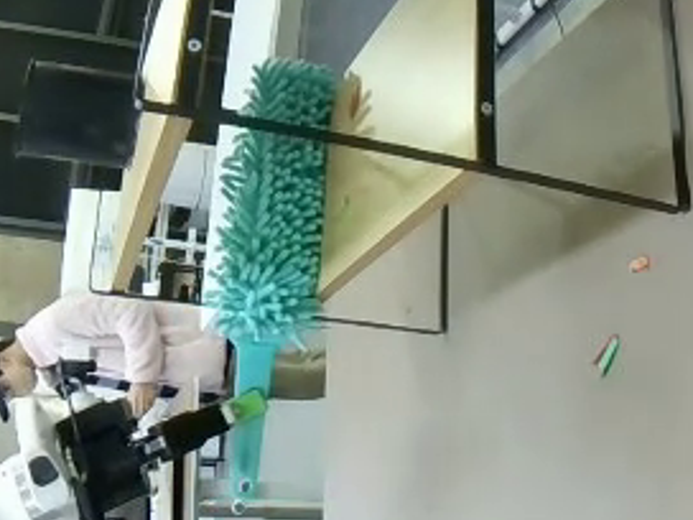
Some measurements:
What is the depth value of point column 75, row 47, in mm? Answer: 6044
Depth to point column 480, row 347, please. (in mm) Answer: 855
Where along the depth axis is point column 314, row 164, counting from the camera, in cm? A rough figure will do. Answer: 85
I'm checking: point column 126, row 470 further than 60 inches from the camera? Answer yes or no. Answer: no
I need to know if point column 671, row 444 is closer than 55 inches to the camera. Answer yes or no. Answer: yes
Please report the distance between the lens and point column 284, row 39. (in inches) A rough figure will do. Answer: 89
